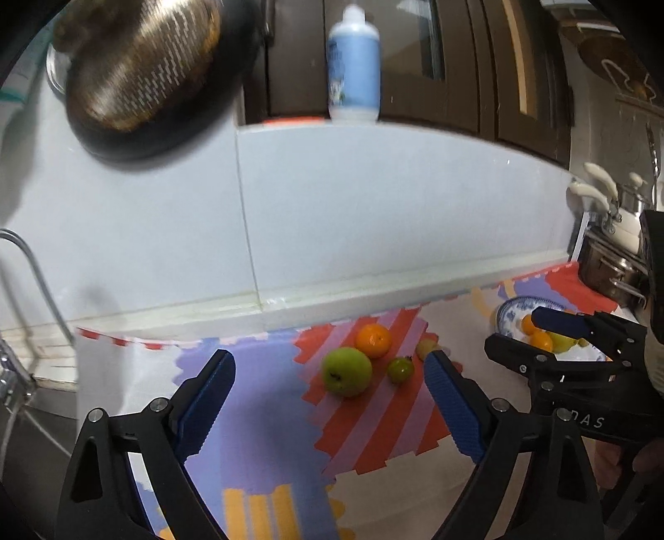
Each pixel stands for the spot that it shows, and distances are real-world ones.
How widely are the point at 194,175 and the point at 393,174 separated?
214 millimetres

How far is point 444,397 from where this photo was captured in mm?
85

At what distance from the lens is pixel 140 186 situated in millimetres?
199

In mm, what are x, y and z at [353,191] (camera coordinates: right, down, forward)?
(26, -98, 265)

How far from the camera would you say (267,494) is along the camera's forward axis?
0.486ft

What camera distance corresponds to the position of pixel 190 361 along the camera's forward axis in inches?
10.62

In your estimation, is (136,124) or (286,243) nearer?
(136,124)

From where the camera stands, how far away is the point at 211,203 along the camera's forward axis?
0.233 metres

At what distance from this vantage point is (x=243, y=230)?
0.845 feet

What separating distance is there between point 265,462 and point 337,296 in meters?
0.208

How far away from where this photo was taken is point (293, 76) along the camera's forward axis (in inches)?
9.32

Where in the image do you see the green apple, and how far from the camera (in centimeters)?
(347, 370), 22.1 centimeters

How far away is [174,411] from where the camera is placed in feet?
0.213

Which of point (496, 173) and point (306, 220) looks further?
point (496, 173)

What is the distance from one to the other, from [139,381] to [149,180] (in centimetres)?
23.6

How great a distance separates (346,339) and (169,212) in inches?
9.91

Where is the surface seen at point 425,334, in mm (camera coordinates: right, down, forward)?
(125, 67, 312)

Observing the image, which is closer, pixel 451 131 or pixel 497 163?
pixel 497 163

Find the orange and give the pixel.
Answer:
[372,340]
